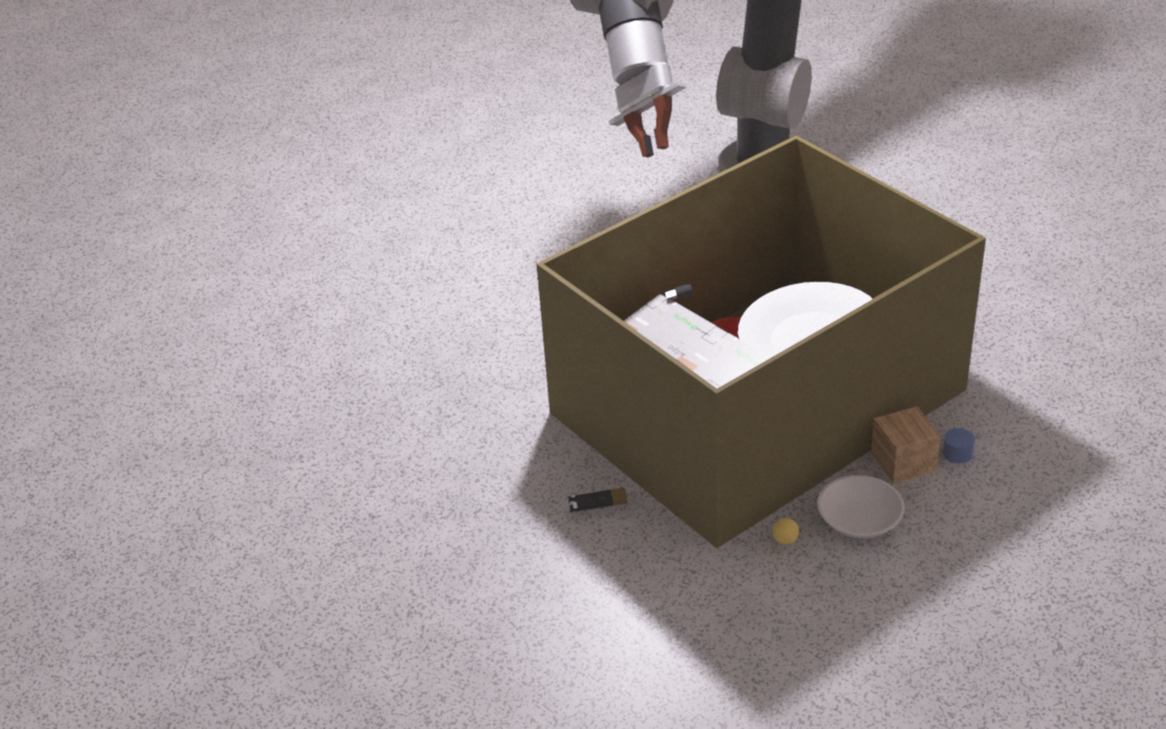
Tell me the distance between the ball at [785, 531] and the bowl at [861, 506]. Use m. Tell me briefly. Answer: 0.1 m or so.
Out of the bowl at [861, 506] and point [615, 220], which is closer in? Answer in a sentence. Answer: The bowl at [861, 506] is nearer the lens.
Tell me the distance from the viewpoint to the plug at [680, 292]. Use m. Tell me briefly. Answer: Maybe 1.8 m.
